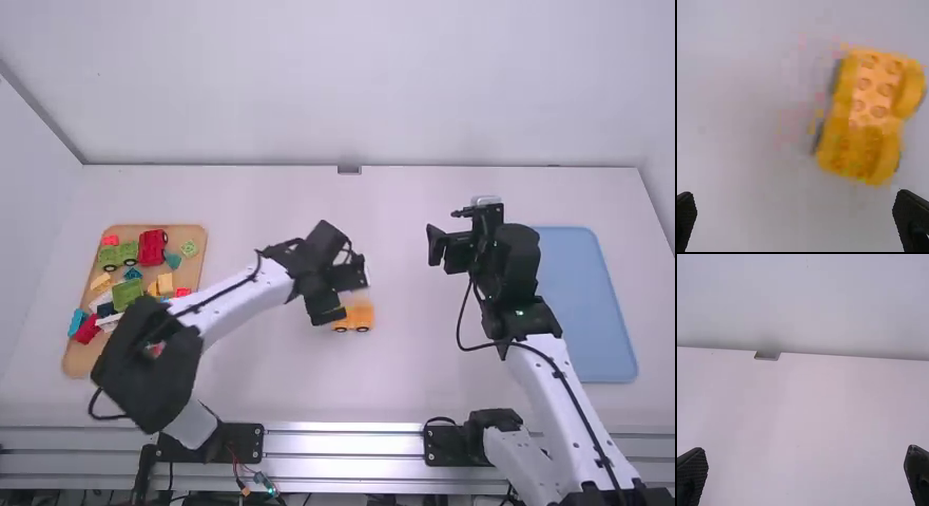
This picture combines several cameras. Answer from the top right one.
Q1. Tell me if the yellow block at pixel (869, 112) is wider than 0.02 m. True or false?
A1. true

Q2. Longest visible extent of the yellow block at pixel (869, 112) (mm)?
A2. approx. 82 mm

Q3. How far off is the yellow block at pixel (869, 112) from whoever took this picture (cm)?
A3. approx. 12.7 cm

